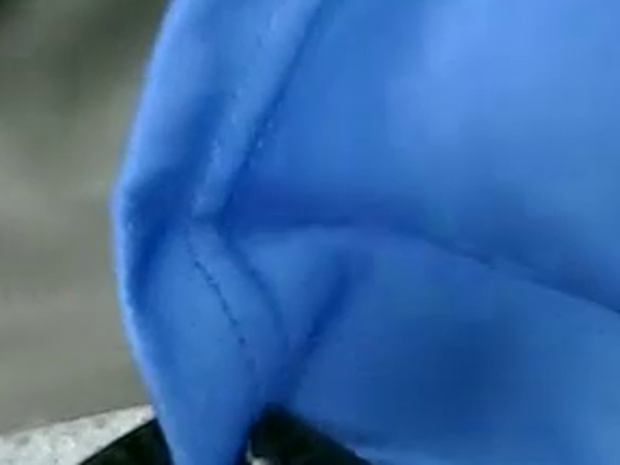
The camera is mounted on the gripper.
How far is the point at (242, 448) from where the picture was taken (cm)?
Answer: 12.3 cm
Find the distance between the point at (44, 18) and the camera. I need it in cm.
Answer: 14.0 cm
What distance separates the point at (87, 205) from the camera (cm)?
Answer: 15.2 cm
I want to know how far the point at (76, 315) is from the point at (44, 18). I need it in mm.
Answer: 48 mm
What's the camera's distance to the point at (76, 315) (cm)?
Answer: 16.0 cm
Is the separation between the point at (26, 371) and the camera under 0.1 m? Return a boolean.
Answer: false
